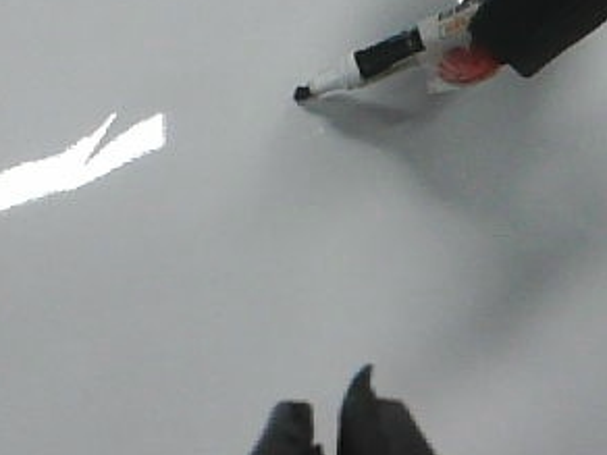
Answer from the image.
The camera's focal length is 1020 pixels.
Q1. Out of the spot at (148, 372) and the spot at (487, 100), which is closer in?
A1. The spot at (148, 372).

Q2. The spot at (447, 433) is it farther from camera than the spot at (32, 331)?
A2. Yes.

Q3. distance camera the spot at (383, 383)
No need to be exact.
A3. 43 centimeters.

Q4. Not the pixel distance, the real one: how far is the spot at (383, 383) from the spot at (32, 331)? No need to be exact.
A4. 15 centimeters.

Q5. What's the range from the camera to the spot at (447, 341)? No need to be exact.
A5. 44 centimeters.

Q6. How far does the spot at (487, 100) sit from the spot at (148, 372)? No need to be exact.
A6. 19 centimeters.

